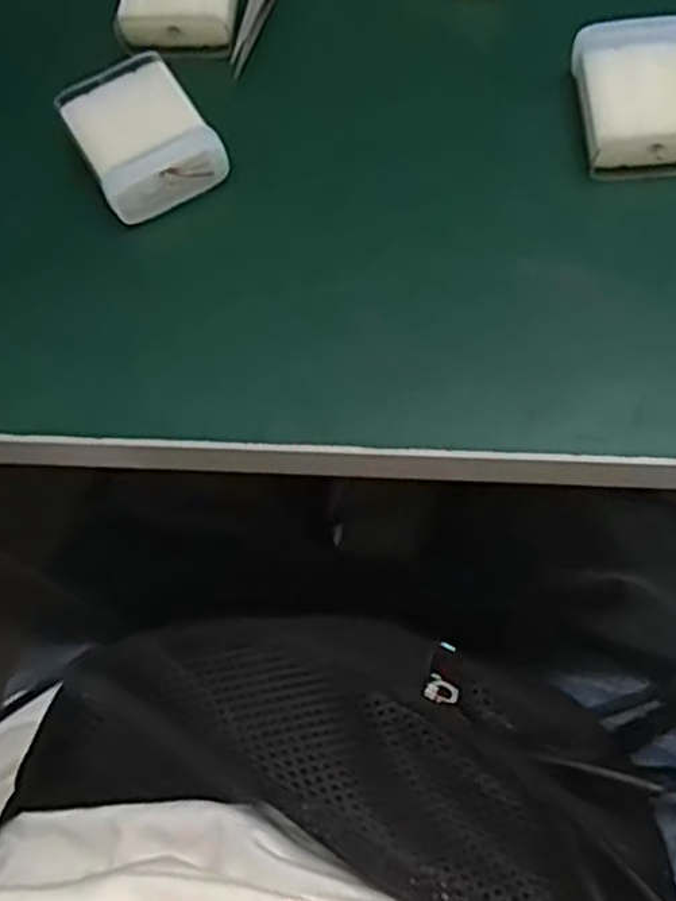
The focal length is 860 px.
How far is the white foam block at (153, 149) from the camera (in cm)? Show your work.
Edge pixels: (108, 68), (182, 204)
Actual size ≈ 5.3 cm
Size in pixels = √((182 - 108)² + (204 - 68)²) = 155 px
Distance = focal length · actual size / size in pixels = 860 · 5.3 / 155 = 29.4 cm
